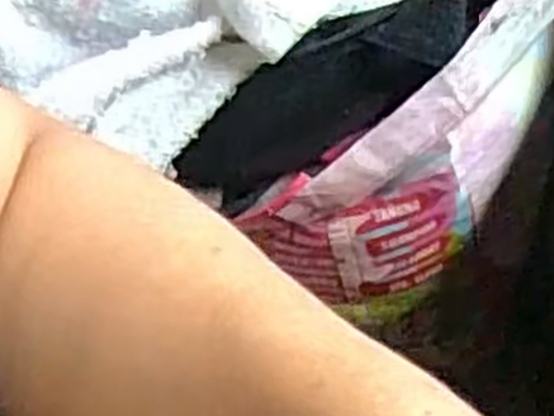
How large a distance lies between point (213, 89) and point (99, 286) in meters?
0.14

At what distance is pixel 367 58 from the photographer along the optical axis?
1.212 feet

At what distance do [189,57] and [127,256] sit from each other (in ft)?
0.43

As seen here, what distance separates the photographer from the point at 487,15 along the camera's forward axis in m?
0.36

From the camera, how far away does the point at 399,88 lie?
0.37 m

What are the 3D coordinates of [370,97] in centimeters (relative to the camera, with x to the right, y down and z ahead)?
(3.6, -4.3, 37.1)

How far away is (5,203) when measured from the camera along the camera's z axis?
0.934 feet

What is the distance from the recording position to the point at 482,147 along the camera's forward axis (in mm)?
409

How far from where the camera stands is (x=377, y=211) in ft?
1.33

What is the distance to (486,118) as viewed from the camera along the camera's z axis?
40.0cm

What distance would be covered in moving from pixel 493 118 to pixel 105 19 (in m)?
0.16

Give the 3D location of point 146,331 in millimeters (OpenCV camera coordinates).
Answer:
(-31, 30, 255)

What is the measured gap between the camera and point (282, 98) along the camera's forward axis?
380 mm

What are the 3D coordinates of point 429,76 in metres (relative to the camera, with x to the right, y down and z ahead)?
(0.058, -0.050, 0.363)

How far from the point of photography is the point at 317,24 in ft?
1.20
